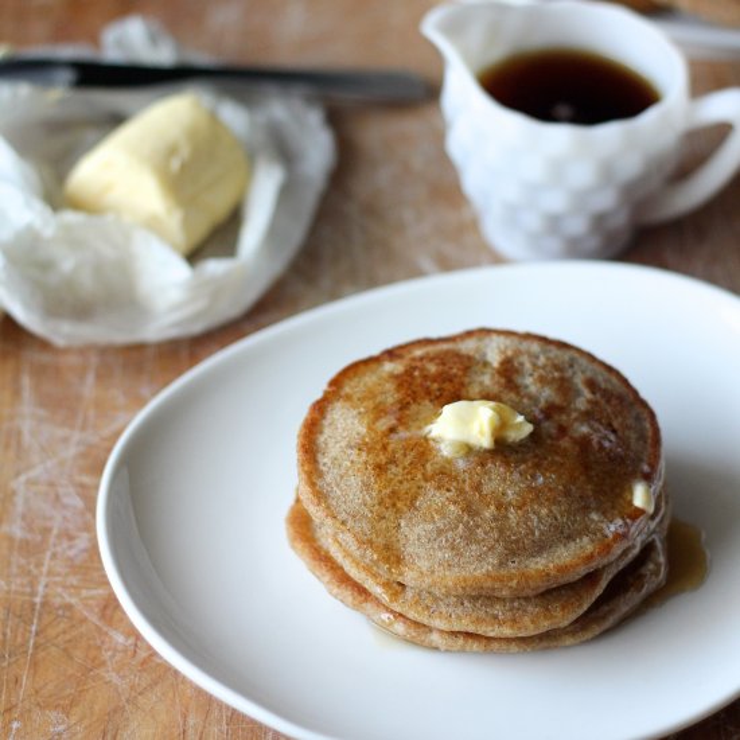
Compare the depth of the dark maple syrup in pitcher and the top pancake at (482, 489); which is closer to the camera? the top pancake
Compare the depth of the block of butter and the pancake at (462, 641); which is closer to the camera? the pancake
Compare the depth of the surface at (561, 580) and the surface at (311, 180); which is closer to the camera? the surface at (561, 580)
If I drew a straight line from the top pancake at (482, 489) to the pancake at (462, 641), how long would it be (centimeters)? 4.1 cm
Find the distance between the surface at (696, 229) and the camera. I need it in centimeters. 60.4 cm
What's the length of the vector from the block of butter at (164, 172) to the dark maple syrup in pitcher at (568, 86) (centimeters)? 15.0 cm
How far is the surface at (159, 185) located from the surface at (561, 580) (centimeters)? 23.1 cm
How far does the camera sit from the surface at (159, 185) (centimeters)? 57.2 cm
